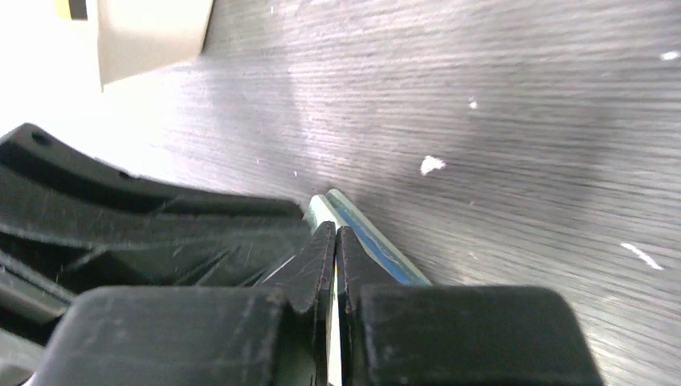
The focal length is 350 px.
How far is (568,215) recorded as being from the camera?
0.101 m

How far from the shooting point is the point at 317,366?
0.067m

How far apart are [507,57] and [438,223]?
0.206ft

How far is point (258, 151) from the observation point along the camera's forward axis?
204 millimetres

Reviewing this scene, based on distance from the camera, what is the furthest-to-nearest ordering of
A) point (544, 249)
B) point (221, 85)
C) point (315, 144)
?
1. point (221, 85)
2. point (315, 144)
3. point (544, 249)

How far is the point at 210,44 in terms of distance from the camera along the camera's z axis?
7.70 inches

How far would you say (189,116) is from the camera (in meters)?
0.250

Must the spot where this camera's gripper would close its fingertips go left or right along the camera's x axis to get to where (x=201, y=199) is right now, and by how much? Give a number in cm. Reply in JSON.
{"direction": "left", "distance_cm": 6.0}

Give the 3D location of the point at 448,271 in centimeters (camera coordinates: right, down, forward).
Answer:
(4.3, 3.1, 14.0)

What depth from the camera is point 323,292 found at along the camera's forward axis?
80 mm

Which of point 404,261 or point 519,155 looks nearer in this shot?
point 519,155

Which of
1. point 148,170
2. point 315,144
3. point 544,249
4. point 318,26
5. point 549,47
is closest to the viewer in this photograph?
point 549,47

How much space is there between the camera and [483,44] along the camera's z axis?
99mm

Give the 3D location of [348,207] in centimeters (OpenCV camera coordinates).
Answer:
(0.3, 0.6, 16.5)

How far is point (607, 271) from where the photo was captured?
99mm

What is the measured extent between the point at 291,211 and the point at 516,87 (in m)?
0.115

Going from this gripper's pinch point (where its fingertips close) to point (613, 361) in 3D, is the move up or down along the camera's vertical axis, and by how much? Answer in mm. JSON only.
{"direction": "down", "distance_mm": 36}

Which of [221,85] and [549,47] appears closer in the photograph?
[549,47]

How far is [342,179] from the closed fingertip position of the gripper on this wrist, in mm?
28

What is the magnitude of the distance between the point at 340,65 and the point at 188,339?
4.92 inches

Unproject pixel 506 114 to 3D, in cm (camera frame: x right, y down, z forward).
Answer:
(4.8, -2.4, 10.2)

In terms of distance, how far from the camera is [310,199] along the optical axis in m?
0.186

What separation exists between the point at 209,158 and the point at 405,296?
24.6cm

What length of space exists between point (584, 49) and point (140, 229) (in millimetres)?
148

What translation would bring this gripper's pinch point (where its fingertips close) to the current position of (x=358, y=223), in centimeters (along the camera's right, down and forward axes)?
(1.1, -0.4, 1.2)

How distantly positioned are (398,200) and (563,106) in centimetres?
6.9

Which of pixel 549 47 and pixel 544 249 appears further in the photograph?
pixel 544 249
